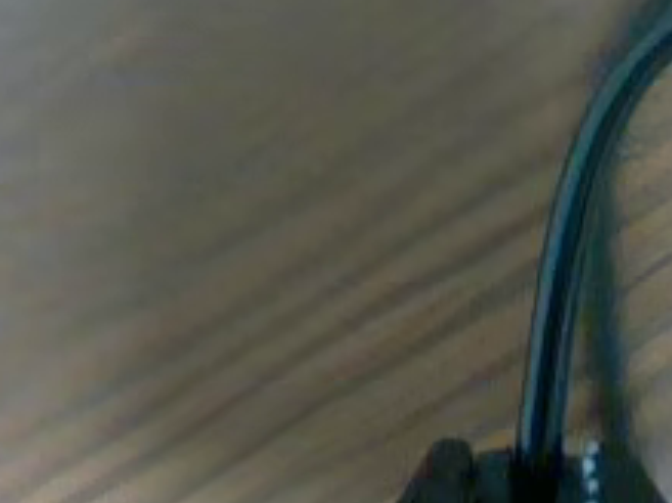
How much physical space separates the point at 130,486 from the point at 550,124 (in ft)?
0.25

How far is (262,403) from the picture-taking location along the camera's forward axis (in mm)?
142

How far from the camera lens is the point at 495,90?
0.13m

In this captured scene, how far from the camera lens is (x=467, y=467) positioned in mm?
89

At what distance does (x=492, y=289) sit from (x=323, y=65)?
0.125 ft

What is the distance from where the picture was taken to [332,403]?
13.9cm

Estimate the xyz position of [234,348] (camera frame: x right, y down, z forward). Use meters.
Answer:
(-0.013, 0.013, 0.142)

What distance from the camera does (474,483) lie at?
0.09m

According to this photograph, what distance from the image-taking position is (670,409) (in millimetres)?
125

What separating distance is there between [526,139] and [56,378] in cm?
7.3

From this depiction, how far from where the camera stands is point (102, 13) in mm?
146

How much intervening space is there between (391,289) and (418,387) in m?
0.01

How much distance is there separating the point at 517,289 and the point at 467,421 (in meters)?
0.02

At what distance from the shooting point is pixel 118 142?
0.15m

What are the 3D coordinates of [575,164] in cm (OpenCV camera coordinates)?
(3.1, -1.1, 12.6)

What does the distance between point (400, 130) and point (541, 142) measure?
0.02 metres

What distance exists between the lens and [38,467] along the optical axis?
151 mm

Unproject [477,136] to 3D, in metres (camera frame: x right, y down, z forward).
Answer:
(0.019, -0.015, 0.131)
